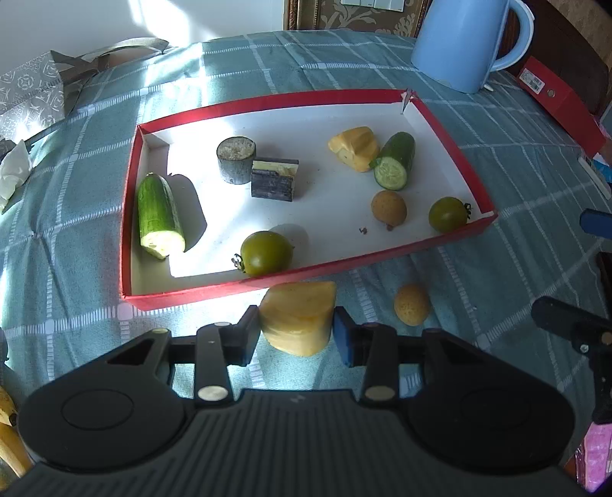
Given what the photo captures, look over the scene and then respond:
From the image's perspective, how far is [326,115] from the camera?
297mm

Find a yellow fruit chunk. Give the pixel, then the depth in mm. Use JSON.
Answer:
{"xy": [298, 315], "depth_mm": 134}

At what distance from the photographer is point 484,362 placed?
0.062 meters

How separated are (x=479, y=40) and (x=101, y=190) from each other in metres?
0.591

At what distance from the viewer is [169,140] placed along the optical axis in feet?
0.874

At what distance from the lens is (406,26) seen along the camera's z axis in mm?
551

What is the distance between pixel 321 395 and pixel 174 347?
5.7cm

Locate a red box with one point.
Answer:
(558,99)

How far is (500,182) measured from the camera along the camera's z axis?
28.7 centimetres

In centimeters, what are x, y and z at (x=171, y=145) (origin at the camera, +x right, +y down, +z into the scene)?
(-13.3, -10.3, 26.9)

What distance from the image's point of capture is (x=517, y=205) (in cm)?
27.1

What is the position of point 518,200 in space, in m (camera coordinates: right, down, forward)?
(0.278, -0.052, 0.275)

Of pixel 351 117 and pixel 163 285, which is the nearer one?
pixel 163 285

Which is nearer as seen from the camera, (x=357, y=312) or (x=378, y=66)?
(x=357, y=312)

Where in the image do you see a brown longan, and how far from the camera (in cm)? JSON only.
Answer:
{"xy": [388, 208], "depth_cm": 22.0}

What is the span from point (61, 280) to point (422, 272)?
31.8cm

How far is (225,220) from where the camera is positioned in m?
0.228

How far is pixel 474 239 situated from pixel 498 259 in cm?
3.5

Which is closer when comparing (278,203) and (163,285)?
(163,285)

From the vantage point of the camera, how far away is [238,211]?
0.233 m
